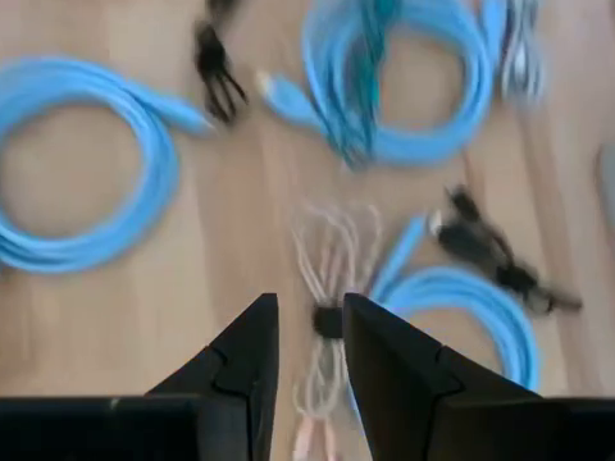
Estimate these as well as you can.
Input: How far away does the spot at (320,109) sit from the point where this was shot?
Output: Looking through the camera, the spot at (320,109) is about 27.3 cm away.
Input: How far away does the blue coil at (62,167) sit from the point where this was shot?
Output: Looking through the camera, the blue coil at (62,167) is about 25.2 cm away.
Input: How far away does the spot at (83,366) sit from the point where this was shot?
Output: Looking through the camera, the spot at (83,366) is about 24.3 cm away.
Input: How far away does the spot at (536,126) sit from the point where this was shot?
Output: Looking through the camera, the spot at (536,126) is about 31.7 cm away.
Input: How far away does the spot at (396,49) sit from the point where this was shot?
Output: Looking through the camera, the spot at (396,49) is about 30.4 cm away.
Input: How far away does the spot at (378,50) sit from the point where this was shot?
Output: Looking through the camera, the spot at (378,50) is about 28.6 cm away.
